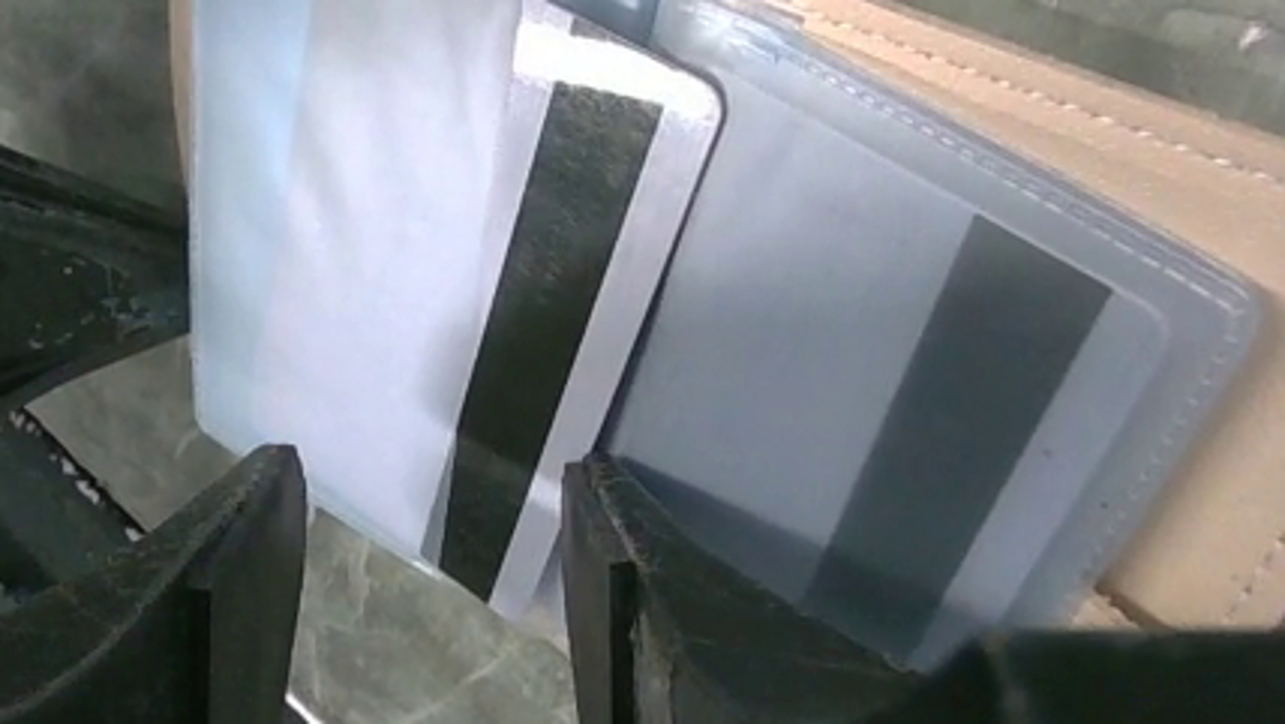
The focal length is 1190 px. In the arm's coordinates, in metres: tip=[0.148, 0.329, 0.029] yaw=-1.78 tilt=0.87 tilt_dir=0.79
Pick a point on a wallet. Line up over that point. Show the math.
Wallet: pixel (1208, 410)
Going straight down, the gripper lands at: (500, 436)
Offset right in the picture ≈ 0.074 m
Offset up in the picture ≈ 0.032 m
Picture right, in the arm's axes = (cos(yaw), sin(yaw)) = (cos(-1.78), sin(-1.78)) = (-0.208, -0.978)
Picture up, in the arm's axes = (-sin(yaw), cos(yaw)) = (0.978, -0.208)
Move = offset right × picture right + offset up × picture up = 0.074 × (-0.208, -0.978) + 0.032 × (0.978, -0.208) = (0.016, -0.079) m
Target = tip + move = (0.148, 0.329) + (0.016, -0.079) = (0.164, 0.250) m
Distance to move = √(0.016² + (-0.079)²) = 0.081 m
Lined up before moving (within 0.02 m)? 0.081 ≥ 0.02, so no
